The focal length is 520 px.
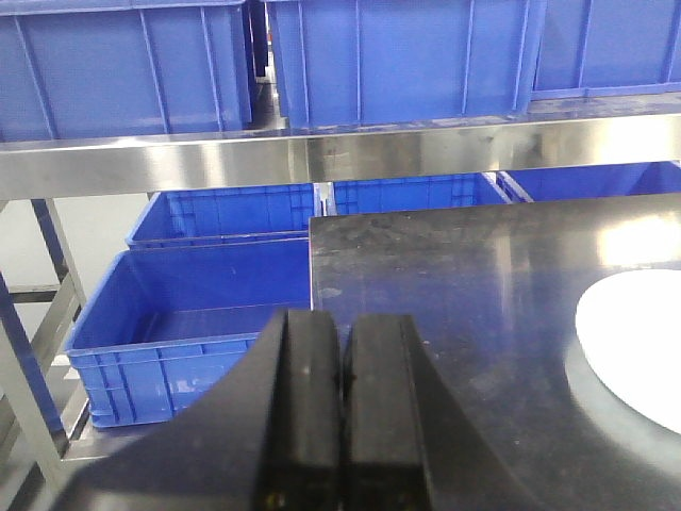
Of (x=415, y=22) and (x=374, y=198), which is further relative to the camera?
(x=374, y=198)

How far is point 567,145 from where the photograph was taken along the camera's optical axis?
0.614 m

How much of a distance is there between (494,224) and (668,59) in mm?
400

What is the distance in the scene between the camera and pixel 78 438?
894mm

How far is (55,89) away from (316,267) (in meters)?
0.373

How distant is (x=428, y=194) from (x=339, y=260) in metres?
1.015

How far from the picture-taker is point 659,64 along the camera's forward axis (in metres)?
0.746

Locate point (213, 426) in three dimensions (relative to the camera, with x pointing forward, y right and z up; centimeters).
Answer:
(7.2, -1.6, -2.6)

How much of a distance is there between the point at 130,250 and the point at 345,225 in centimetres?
65.5

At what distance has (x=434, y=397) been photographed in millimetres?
86

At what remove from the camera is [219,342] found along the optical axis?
2.738ft

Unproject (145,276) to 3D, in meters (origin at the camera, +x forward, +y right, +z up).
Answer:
(1.157, -0.400, -0.094)

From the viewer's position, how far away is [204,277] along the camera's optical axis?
3.840 ft

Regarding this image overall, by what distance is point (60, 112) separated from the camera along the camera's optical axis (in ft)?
2.055

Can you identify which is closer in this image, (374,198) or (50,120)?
(50,120)

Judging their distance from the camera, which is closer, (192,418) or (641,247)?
(192,418)

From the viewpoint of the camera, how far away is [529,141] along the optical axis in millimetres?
610

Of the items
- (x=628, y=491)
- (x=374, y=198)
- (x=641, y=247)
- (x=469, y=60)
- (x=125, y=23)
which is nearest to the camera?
(x=628, y=491)

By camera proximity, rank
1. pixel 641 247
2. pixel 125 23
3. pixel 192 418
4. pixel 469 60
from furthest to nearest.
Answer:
pixel 469 60
pixel 125 23
pixel 641 247
pixel 192 418

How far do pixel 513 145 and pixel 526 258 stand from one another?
0.491 ft

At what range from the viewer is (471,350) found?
0.415m

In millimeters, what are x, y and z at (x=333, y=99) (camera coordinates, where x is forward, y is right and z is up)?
(648, 8, 166)

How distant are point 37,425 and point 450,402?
90.0 centimetres
